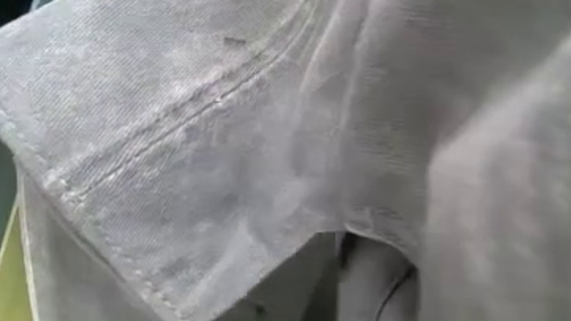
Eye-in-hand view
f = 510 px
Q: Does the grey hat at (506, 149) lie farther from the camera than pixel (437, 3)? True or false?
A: false
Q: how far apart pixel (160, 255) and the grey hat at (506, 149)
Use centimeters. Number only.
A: 9.1
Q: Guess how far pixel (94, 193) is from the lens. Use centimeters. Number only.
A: 13.2
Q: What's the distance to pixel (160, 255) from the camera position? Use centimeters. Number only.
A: 13.7
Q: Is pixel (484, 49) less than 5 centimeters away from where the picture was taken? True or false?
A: false
